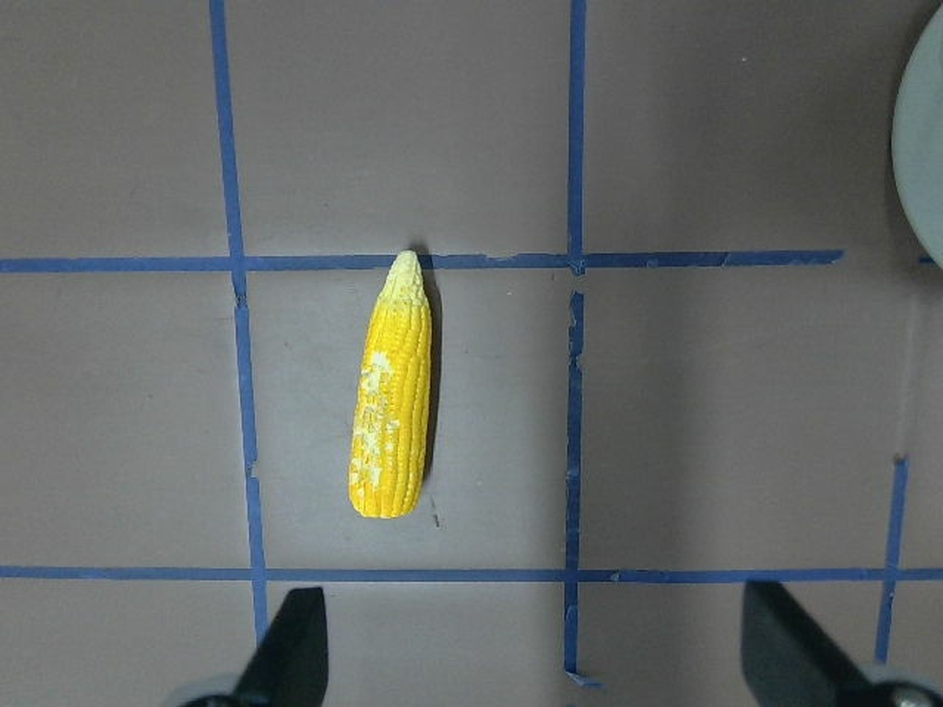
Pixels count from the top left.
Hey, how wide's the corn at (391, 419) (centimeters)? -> It's about 4.6 cm across.
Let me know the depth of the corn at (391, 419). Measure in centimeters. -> Around 46.3 cm.
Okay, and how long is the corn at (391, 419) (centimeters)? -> That's around 18.6 cm.
